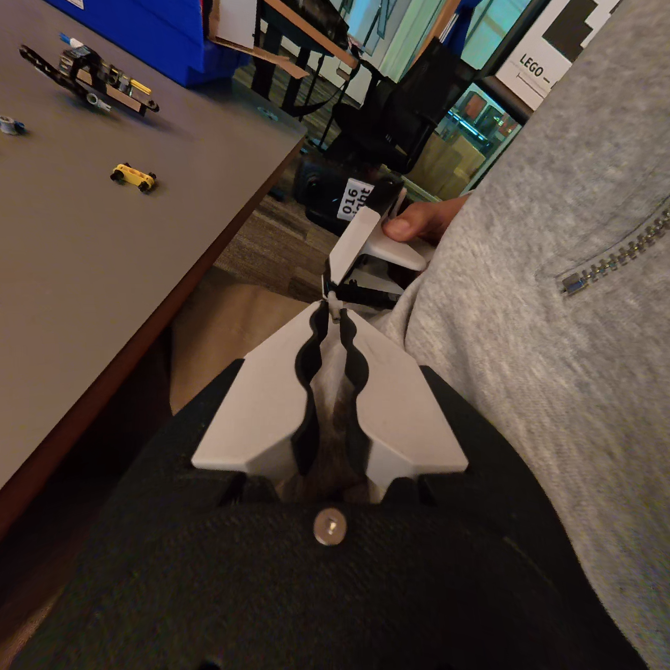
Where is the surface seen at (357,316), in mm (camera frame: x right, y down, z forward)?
(10, -8, 122)

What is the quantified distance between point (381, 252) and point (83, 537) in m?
0.219

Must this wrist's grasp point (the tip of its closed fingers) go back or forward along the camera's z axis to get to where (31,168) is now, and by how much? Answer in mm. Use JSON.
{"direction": "forward", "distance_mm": 20}

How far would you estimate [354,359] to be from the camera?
10.5 centimetres

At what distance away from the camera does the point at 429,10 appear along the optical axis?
15.406ft

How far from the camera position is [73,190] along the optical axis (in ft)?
0.585

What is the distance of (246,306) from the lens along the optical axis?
0.251 meters

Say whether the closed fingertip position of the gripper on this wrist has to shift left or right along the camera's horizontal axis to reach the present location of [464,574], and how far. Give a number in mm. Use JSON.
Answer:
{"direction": "right", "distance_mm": 20}

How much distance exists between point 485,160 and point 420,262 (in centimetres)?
475.6

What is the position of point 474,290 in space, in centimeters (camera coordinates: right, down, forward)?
(6.4, -2.0, 12.8)

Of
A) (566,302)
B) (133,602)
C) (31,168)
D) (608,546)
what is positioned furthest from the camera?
(31,168)

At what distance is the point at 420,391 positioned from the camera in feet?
0.275

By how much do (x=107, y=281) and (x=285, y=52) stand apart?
6.852m

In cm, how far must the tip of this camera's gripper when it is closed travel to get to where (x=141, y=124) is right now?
27.8

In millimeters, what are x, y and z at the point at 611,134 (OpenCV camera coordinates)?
(105, -76, 107)

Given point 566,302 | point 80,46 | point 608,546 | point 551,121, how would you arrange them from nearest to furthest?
1. point 608,546
2. point 566,302
3. point 551,121
4. point 80,46

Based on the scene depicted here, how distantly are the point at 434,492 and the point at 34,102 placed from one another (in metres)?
0.353

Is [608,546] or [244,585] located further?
[608,546]

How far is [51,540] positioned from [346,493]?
137 millimetres

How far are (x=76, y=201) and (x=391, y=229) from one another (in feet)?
0.661

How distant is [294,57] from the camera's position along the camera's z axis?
4.766m

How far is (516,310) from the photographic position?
11.3 cm

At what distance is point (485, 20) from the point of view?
3.814 meters

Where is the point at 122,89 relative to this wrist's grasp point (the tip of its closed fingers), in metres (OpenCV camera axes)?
(-0.185, -0.200, 0.093)

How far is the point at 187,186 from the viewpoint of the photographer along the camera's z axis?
0.239 metres

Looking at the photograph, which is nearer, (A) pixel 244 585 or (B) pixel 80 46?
(A) pixel 244 585

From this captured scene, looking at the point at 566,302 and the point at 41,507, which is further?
the point at 41,507
